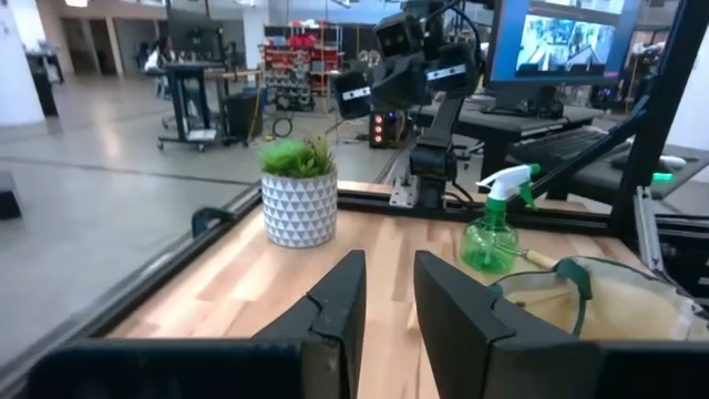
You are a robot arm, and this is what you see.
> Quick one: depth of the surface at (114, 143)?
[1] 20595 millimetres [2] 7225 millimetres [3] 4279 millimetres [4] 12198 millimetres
[3] 4279 millimetres
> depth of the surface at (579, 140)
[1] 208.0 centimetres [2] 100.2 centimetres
[2] 100.2 centimetres
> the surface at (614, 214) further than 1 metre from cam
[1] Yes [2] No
[2] No
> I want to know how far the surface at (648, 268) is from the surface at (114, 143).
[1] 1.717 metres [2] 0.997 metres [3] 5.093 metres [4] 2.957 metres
[3] 5.093 metres
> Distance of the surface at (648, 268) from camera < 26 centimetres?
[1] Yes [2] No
[2] No
